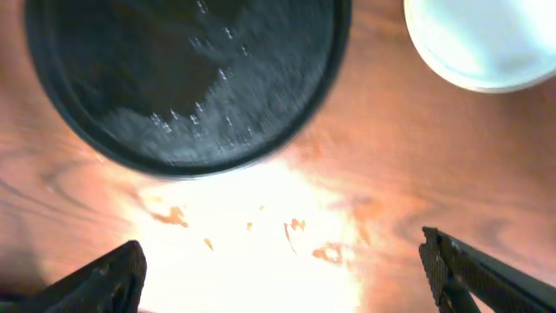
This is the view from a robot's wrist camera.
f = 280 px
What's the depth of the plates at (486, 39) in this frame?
0.293 m or so.
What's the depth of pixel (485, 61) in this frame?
0.295 m or so.
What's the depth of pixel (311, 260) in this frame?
0.345 m or so.
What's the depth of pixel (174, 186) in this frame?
0.348 m or so.
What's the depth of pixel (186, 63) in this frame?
0.325 m or so.
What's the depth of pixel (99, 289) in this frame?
0.073 m or so.
